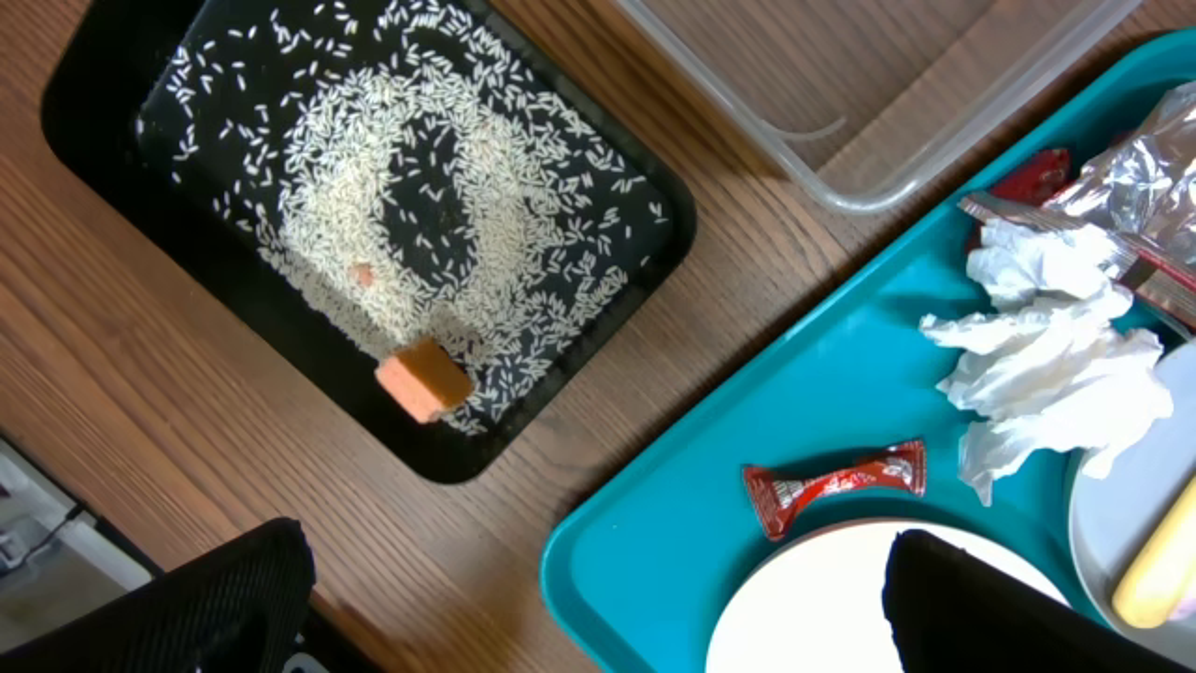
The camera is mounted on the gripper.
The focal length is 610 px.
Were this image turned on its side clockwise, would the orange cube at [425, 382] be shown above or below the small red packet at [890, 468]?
above
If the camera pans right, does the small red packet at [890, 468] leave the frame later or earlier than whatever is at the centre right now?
later
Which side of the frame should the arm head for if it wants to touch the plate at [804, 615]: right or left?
right
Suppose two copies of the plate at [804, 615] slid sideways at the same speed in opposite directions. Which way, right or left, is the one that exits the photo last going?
left
